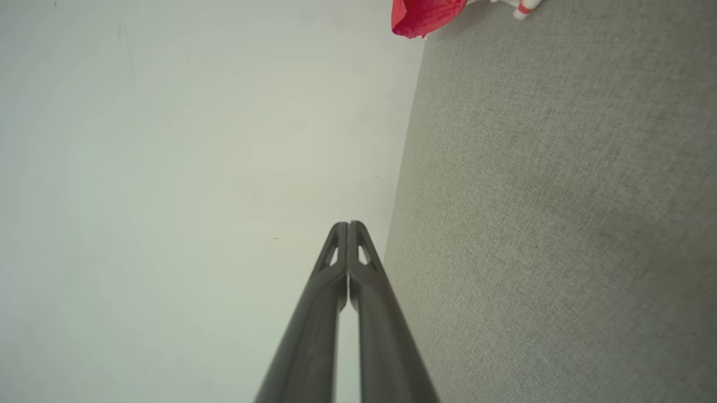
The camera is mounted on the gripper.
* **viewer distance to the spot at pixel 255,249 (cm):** 63.2
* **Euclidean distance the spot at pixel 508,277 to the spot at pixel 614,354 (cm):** 6.9
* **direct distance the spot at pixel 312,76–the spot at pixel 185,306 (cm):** 59.4
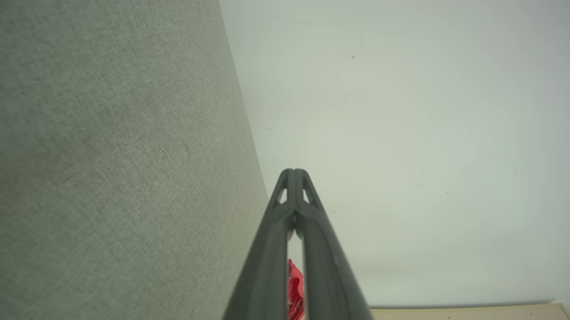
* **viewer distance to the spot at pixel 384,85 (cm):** 56.9
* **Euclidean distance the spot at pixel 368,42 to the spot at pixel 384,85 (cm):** 11.9
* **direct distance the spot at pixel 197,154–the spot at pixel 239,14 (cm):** 43.3
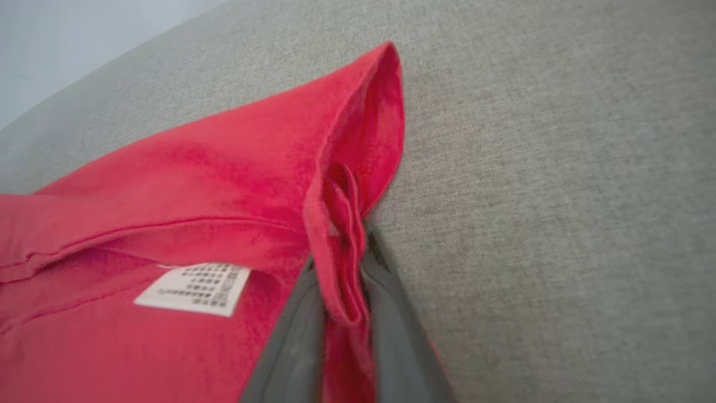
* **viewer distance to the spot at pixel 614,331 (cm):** 7.1
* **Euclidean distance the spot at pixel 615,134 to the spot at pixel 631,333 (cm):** 6.4
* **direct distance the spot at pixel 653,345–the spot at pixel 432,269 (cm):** 6.0
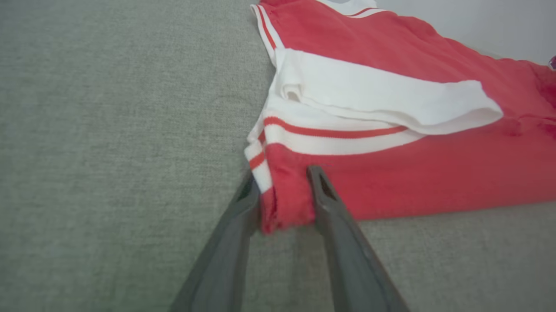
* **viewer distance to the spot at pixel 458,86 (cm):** 13.5
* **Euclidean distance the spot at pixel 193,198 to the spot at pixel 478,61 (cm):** 33.6
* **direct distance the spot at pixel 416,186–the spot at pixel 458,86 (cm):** 7.7
